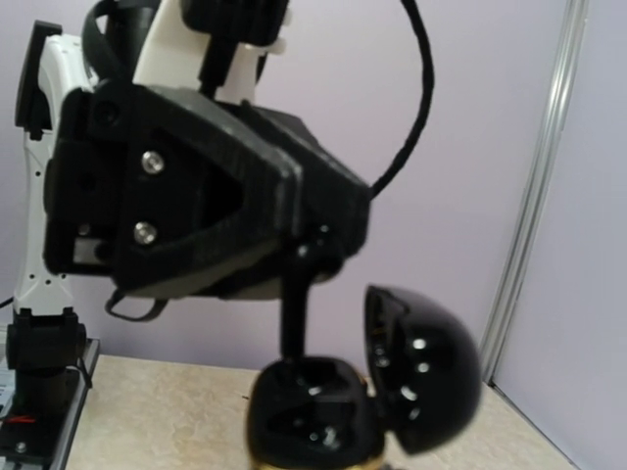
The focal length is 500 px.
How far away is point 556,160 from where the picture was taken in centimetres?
87.4

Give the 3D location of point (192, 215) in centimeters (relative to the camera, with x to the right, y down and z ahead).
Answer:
(-3.4, -0.6, 14.4)

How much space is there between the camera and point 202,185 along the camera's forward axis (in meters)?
0.14

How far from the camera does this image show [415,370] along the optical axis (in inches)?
3.58

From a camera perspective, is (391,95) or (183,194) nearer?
(183,194)

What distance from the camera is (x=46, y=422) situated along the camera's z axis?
0.53 m

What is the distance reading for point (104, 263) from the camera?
0.535 feet

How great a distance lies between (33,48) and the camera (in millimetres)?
421

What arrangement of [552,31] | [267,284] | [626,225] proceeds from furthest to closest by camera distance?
[552,31] > [626,225] > [267,284]

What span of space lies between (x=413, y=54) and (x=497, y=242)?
39.0cm

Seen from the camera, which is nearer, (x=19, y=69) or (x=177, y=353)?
(x=19, y=69)

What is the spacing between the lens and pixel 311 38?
74.0 cm

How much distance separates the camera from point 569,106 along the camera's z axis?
851mm

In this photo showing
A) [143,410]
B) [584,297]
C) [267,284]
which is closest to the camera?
[267,284]

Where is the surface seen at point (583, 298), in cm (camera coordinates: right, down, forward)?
(45.9, 10.5, 77.0)

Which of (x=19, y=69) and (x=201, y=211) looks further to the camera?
(x=19, y=69)

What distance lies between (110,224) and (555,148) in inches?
35.71

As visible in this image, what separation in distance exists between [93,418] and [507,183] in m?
0.79

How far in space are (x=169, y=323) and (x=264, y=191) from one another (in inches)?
29.48

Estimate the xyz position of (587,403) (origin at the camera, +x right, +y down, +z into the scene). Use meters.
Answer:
(0.449, 0.272, 0.720)

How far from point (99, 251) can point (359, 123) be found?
0.68m

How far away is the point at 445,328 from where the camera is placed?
9.6 cm

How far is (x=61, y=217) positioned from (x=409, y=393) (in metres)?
0.12
